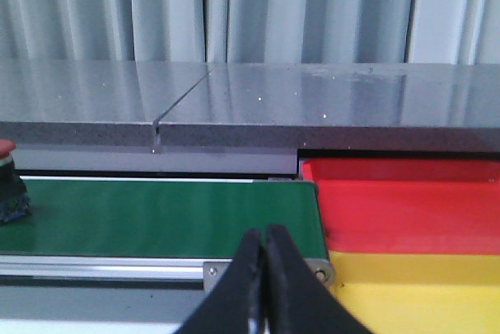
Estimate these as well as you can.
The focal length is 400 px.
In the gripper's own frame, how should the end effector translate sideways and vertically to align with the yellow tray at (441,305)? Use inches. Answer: Right: 6.5in, down: 8.0in
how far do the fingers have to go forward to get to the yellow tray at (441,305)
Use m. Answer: 0.213m
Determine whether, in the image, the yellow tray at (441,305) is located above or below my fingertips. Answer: Below
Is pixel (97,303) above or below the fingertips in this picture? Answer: Below
